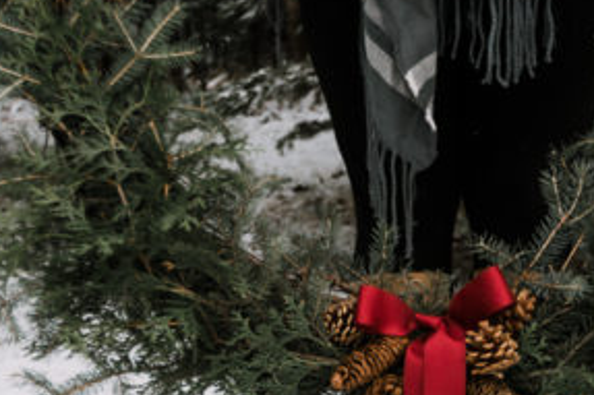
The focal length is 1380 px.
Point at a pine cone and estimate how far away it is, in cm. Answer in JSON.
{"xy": [369, 362], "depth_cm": 134.6}
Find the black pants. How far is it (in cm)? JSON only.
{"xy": [462, 104], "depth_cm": 157.5}
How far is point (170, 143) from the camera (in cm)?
131.3
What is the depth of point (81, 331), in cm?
131.5
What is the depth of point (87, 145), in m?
1.267
